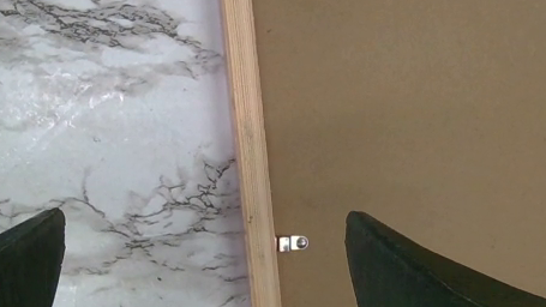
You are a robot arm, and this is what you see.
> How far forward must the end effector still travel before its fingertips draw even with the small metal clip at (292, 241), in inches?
Moving straight along its axis, the tool tip reaches the level of the small metal clip at (292, 241) after 2 inches.
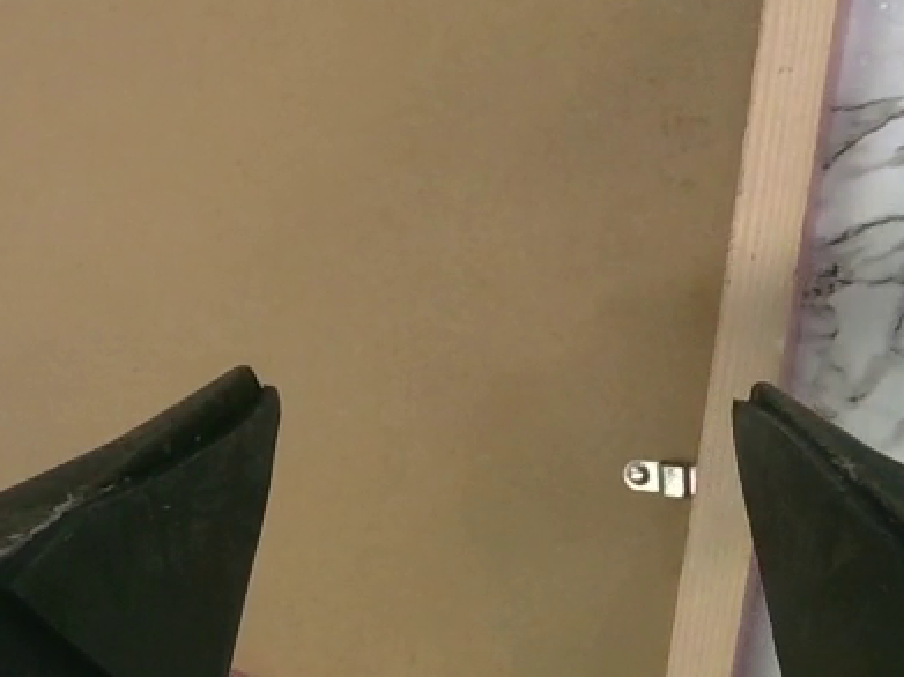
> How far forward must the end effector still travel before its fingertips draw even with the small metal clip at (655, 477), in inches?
Moving straight along its axis, the tool tip reaches the level of the small metal clip at (655, 477) after 1 inch.
